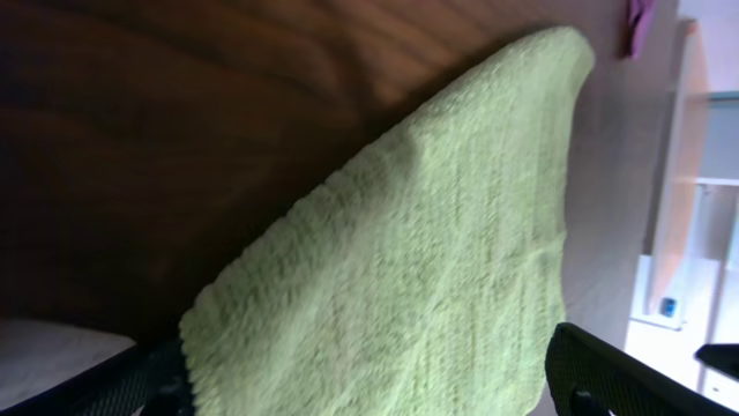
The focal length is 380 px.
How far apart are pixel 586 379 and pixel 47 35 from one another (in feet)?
0.41

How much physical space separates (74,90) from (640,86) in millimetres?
655

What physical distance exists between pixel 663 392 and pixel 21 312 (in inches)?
4.56

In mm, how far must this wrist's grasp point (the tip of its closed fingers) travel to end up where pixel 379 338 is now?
46

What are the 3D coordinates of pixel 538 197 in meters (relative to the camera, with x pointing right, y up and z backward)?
(0.113, 0.008, -0.253)

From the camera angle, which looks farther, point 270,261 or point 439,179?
point 439,179

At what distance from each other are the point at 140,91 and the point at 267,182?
0.124 ft

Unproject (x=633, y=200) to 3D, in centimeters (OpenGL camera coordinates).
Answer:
(44.4, 1.4, -63.2)

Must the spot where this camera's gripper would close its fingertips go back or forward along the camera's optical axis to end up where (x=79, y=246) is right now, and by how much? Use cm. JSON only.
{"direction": "back", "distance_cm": 1.9}

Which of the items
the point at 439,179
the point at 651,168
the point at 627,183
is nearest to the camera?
the point at 439,179

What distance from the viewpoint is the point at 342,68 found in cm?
12.1

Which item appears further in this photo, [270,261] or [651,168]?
[651,168]

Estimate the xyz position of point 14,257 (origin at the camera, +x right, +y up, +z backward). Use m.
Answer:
(-0.067, -0.009, -0.069)

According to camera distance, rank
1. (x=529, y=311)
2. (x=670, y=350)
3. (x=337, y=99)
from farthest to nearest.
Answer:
(x=670, y=350), (x=529, y=311), (x=337, y=99)

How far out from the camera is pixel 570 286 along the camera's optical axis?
38.5 centimetres

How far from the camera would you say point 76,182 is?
7.5cm

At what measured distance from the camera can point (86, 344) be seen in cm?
7.9

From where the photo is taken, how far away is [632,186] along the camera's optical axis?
0.61m

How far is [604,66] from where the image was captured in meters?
0.37

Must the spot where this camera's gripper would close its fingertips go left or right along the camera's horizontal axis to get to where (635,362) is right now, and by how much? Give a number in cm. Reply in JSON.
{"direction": "right", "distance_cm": 5.2}

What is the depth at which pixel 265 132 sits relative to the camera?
0.10m

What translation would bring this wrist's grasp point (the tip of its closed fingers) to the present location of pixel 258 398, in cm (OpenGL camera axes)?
(-2.8, -1.5, -0.1)

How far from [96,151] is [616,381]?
0.11 m

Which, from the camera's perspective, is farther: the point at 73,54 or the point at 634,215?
the point at 634,215

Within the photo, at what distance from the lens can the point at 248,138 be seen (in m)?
0.10

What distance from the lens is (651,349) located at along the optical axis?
8.989 feet

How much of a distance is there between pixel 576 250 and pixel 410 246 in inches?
12.05
